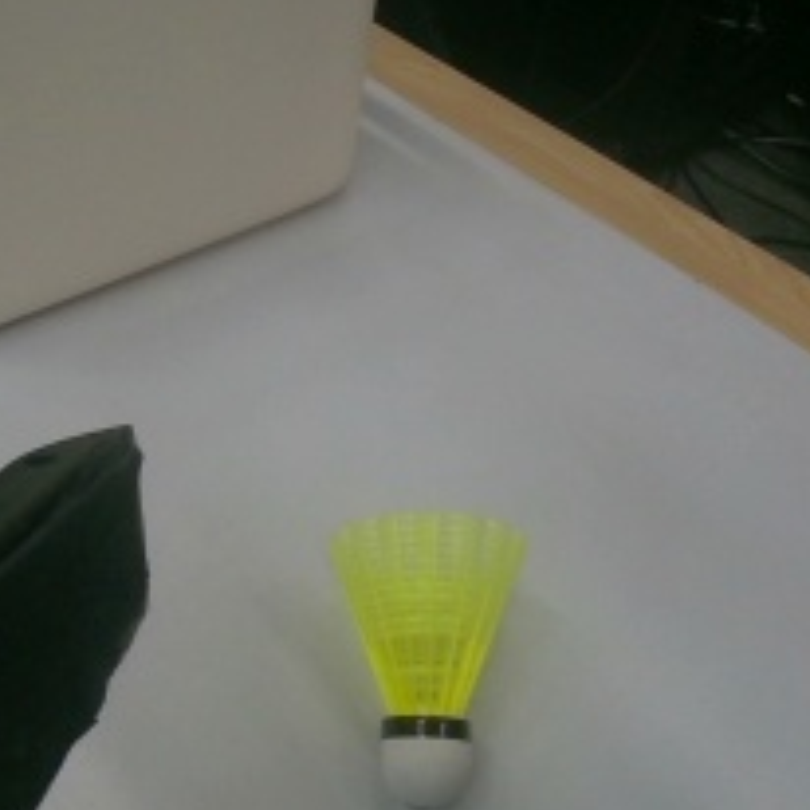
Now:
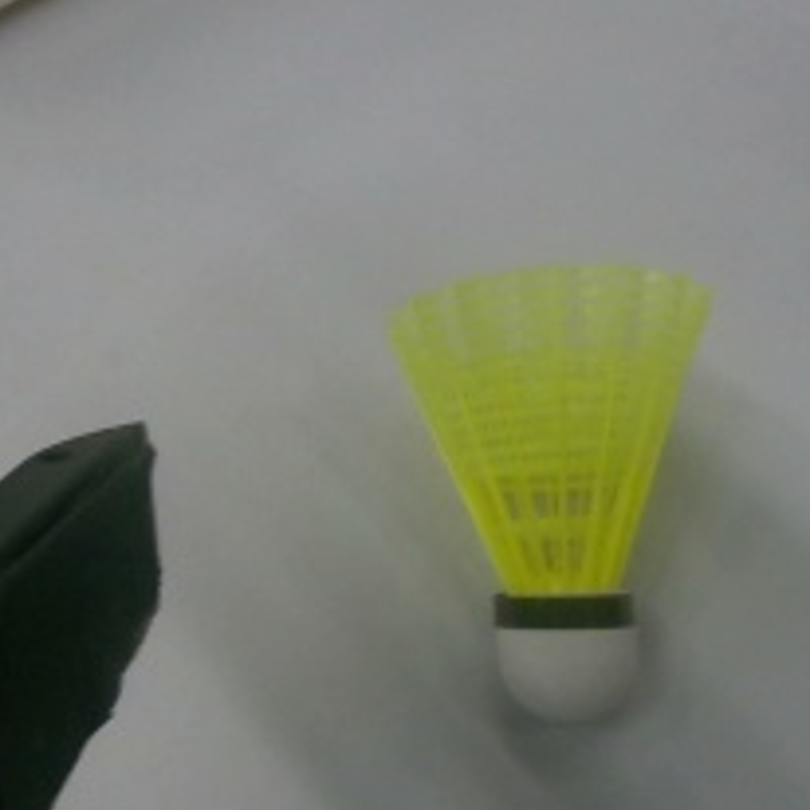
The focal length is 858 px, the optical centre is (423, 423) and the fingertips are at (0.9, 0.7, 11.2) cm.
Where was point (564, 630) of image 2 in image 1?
[427, 739]
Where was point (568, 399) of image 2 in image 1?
[438, 590]
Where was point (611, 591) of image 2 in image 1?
[457, 716]
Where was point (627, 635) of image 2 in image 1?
[467, 748]
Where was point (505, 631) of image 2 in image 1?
[387, 740]
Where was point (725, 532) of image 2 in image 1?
[537, 693]
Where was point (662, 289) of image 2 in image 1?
[498, 531]
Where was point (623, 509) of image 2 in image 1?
[468, 663]
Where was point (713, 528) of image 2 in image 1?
[528, 691]
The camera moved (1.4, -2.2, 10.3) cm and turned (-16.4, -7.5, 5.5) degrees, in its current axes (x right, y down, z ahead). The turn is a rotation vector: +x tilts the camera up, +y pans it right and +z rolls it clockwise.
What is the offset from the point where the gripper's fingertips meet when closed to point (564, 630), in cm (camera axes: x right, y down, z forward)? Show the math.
In image 1: (427, 739)
Lens distortion: small
With the camera's turn undone = (427, 739) rotated by (16.4, 7.5, -5.5) degrees = (554, 475)
Shift in y = 475 - 630 = -155 px
Pixels from centre = 475 - 423 = 52 px
Depth = (focal length * move down - pixels from centre * move ahead) / shift = (858 * (-2.2) - 52 * 10.3) / (-155) = (-1887.6 - 535.6) / (-155) = -2423.2 / (-155) = 15.6 cm
Right of the camera = (x - centre x) * depth / focal length = (564 - 423) * 15.6 / 858 = 2.6 cm
Down from the camera = (y - centre y) * depth / focal length = (630 - 423) * 15.6 / 858 = 3.8 cm
Offset = (right, down, depth) - fingertips = (2.6, 3.8, 15.6) - (0.9, 0.7, 11.2) = (1.7, 3.1, 4.4) cm
Between the fingers? no
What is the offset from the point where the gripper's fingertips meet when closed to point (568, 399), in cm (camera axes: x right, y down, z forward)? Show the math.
In image 1: (438, 590)
Lens distortion: small
With the camera's turn undone = (438, 590) rotated by (16.4, 7.5, -5.5) degrees = (555, 335)
Shift in y = 335 - 399 = -64 px
Pixels from centre = 335 - 423 = -88 px
Depth = (focal length * move down - pixels from centre * move ahead) / shift = (858 * (-2.2) - (-88) * 10.3) / (-64) = (-1887.6 - (-906.4)) / (-64) = -981.2 / (-64) = 15.3 cm
Right of the camera = (x - centre x) * depth / focal length = (568 - 423) * 15.3 / 858 = 2.6 cm
Down from the camera = (y - centre y) * depth / focal length = (399 - 423) * 15.3 / 858 = -0.4 cm
Offset = (right, down, depth) - fingertips = (2.6, -0.4, 15.3) - (0.9, 0.7, 11.2) = (1.7, -1.1, 4.1) cm
Between the fingers? no
